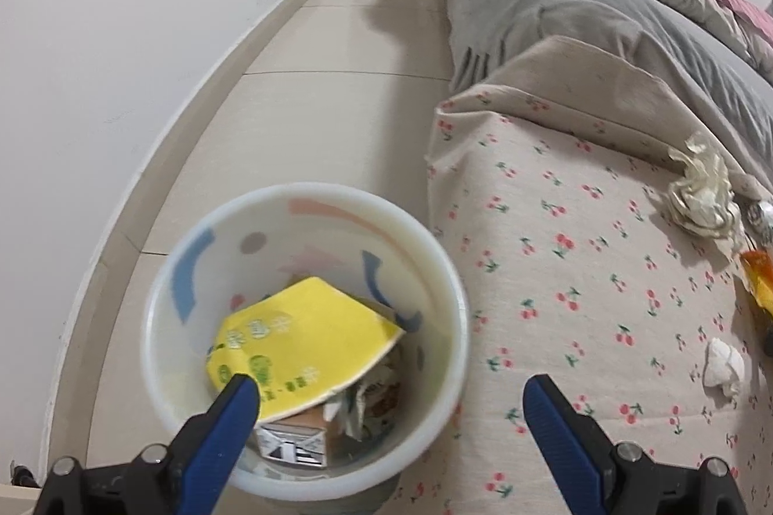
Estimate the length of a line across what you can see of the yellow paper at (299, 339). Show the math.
Real size ≈ 7.0 cm
Opposite edges: (277, 293), (327, 398)
Size in the image = √((327 - 277)² + (398 - 293)²) = 116 px
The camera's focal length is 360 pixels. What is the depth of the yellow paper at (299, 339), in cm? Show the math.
Distance = focal length · real size / size in the image = 360 · 7.0 / 116 = 21.7 cm
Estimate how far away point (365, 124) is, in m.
0.709
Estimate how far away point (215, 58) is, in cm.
66.2
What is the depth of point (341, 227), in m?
0.249
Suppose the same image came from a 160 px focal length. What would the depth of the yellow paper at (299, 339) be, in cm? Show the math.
Distance = focal length · real size / size in the image = 160 · 7.0 / 116 = 9.7 cm
